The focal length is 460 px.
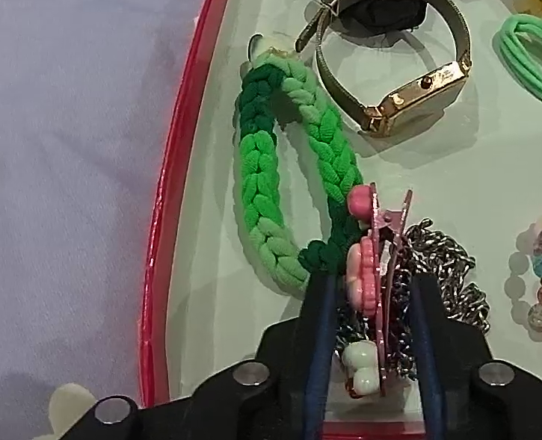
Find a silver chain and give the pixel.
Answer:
(453, 270)

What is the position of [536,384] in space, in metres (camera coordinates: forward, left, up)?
(0.070, -0.046, -0.032)

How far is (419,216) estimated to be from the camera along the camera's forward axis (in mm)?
143

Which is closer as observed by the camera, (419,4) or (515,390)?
(515,390)

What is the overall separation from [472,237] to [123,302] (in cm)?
11.1

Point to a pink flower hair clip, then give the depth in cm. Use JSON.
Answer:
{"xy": [367, 270], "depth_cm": 11.8}

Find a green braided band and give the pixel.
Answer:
(273,157)

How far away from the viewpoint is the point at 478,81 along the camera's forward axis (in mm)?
163

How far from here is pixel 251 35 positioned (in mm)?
161

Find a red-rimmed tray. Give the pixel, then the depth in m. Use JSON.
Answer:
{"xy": [214, 38], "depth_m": 0.151}

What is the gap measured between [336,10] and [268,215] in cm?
8.1

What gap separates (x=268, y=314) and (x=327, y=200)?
1.54 inches

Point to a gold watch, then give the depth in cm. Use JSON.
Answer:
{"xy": [416, 98], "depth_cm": 13.2}

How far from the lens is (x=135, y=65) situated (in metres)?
0.157

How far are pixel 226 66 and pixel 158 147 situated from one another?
3.7cm

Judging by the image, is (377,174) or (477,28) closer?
(377,174)

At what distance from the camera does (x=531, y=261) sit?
13.8 centimetres

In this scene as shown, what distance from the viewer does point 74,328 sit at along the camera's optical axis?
124mm

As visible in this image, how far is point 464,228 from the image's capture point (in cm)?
14.2

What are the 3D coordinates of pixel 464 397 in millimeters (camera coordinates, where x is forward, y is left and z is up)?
(73, -33, -33)

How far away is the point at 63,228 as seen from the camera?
0.445 feet

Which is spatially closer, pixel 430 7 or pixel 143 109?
pixel 143 109
